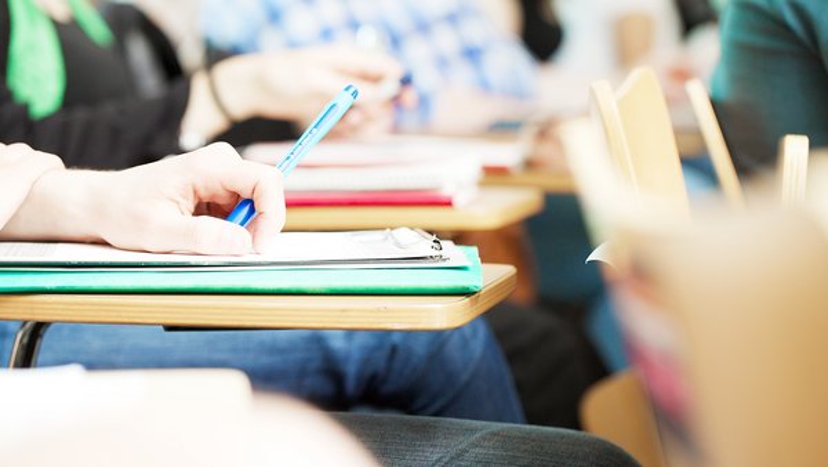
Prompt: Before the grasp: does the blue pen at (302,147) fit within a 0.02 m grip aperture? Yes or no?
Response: Yes.

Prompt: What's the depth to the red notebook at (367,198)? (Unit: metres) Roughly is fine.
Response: It's about 1.3 m away.

